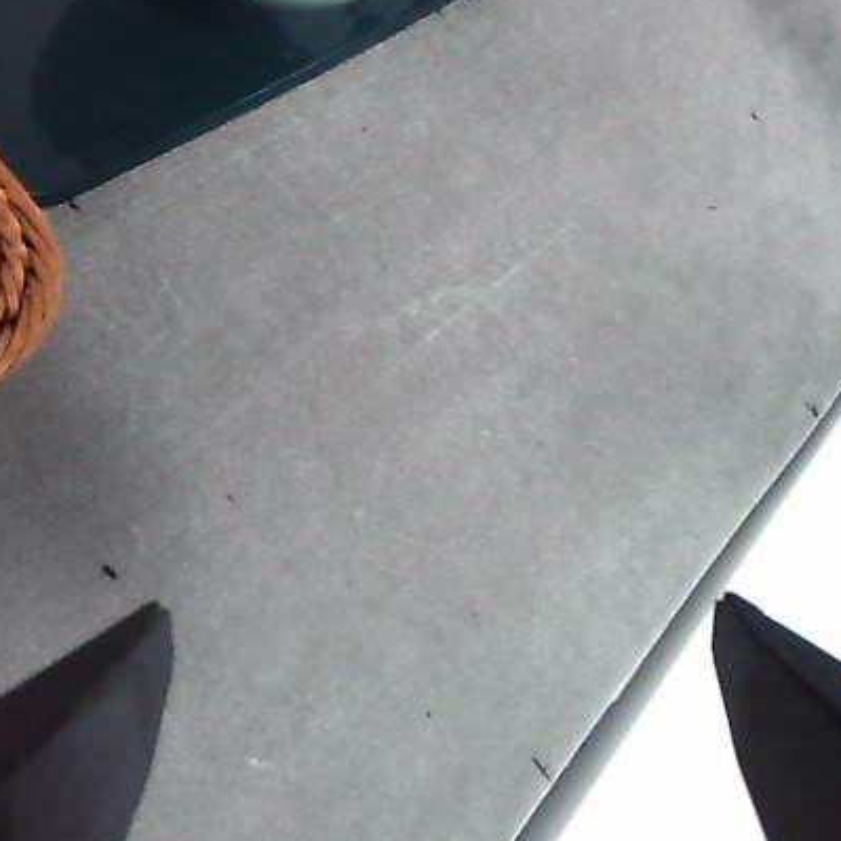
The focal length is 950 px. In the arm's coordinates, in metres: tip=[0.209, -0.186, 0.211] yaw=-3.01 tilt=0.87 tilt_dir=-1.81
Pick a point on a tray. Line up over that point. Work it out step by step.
Tray: at (180, 66)
Spot straight below the gripper: (197, 750)
Error right in the image ~ -0.034 m
Error up in the image ~ 0.232 m
Image right, in the arm's axes = (cos(yaw), sin(yaw)) = (cos(-3.01), sin(-3.01)) = (-0.991, -0.131)
Image up, in the arm's axes = (-sin(yaw), cos(yaw)) = (0.131, -0.991)
Move = error right * image right + error up * image up = -0.034 * (-0.991, -0.131) + 0.232 * (0.131, -0.991) = (0.064, -0.225) m
New position = tip + move = (0.209, -0.186) + (0.064, -0.225) = (0.273, -0.411) m
Distance to move = sqrt(0.064**2 + (-0.225)**2) = 0.234 m
Already lined up (within 0.02 m)? 0.234 >= 0.02, so no
